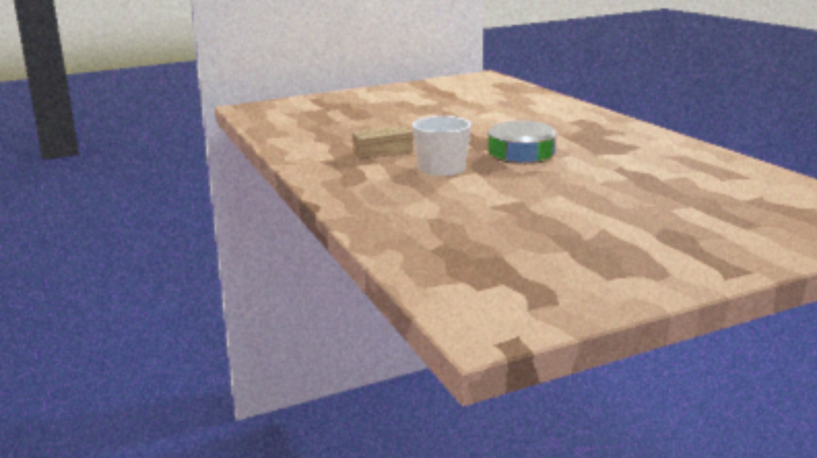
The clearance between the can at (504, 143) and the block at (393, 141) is 97 millimetres.
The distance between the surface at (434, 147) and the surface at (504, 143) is 99 millimetres.
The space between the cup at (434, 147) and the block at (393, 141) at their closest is 36 millimetres.
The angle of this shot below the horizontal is 24°.
